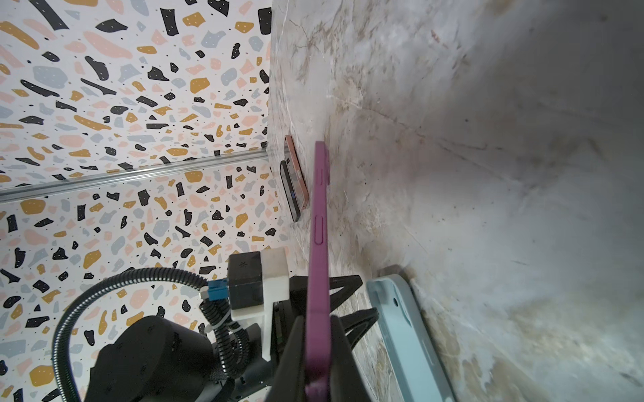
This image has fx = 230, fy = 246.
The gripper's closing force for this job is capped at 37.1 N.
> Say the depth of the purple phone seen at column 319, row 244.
9.3 cm.
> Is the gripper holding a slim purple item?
Yes, a slim purple item is held between the gripper's fingers.
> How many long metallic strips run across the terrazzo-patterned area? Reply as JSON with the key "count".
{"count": 1}
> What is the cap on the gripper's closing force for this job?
The closing force is capped at 37.1 N.
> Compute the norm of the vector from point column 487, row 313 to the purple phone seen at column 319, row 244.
11.2 cm.
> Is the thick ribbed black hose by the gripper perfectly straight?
No, it is curved.
